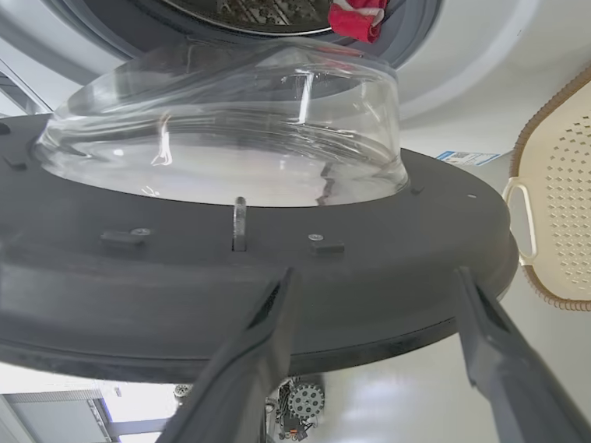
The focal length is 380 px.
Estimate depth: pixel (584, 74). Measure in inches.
13.7

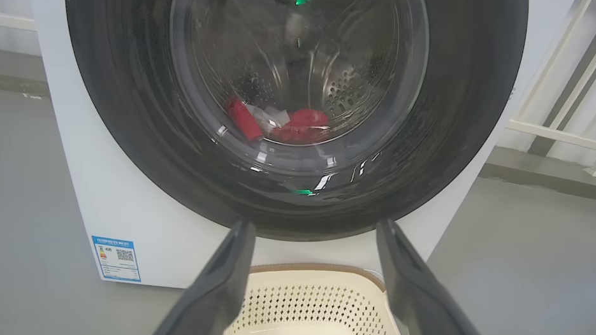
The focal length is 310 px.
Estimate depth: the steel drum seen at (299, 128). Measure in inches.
19.1

